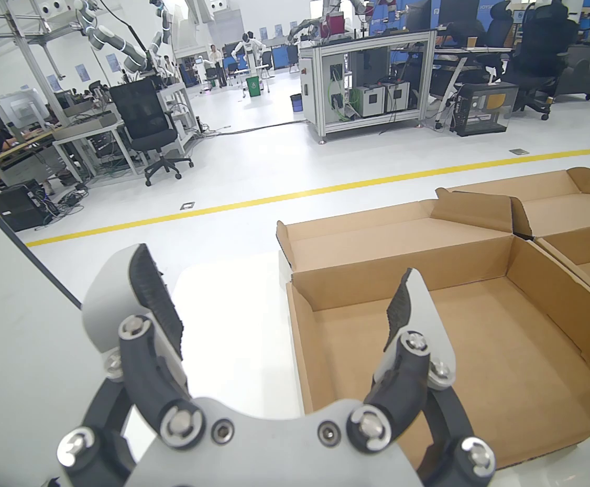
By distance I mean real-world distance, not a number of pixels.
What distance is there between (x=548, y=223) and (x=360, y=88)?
124.06 inches

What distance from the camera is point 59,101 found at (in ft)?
11.765

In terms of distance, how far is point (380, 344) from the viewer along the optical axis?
311 mm

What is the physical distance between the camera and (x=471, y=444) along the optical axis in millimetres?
64

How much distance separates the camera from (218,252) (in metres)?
1.750

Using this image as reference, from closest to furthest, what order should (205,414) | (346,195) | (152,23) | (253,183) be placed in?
1. (205,414)
2. (346,195)
3. (253,183)
4. (152,23)

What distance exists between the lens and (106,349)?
0.252ft

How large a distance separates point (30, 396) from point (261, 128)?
418.3cm

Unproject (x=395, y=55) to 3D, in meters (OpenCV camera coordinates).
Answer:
(1.375, -2.579, 3.540)

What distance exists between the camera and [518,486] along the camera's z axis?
0.189m

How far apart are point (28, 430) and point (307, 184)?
2.263 m

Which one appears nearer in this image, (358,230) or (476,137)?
(358,230)

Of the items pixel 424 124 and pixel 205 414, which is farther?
pixel 424 124

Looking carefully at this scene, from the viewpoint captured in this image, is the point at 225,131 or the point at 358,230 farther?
the point at 225,131

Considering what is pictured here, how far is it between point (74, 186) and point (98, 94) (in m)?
1.335

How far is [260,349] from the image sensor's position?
33.5 centimetres

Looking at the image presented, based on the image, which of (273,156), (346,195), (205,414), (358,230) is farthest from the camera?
(273,156)

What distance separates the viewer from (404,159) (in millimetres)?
2503

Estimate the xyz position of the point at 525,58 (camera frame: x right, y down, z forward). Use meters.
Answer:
(2.363, -1.898, 2.543)

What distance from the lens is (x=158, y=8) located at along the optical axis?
332.7cm

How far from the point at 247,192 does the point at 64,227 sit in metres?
2.027

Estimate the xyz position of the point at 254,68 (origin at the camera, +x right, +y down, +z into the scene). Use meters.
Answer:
(-0.939, -4.058, 5.838)

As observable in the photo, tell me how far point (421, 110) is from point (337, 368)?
3.597 meters
